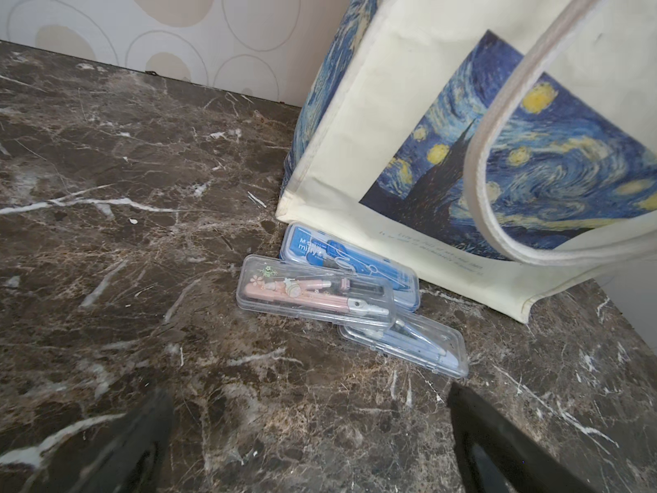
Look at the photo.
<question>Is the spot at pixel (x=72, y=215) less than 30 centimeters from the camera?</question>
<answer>Yes</answer>
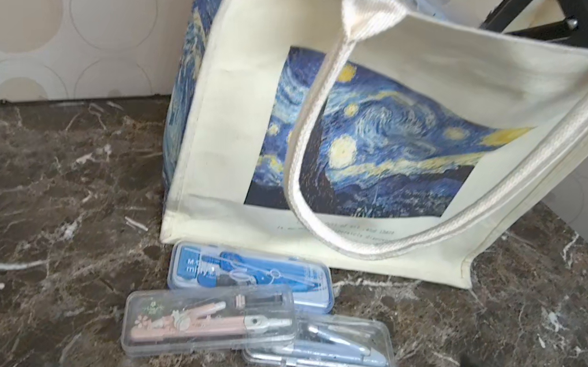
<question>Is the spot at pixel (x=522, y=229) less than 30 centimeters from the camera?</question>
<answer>No</answer>
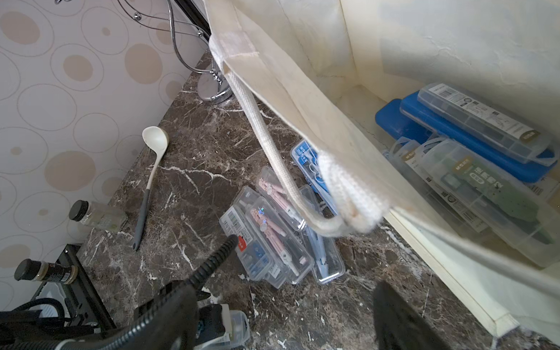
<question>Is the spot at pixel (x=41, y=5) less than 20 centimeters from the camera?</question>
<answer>No</answer>
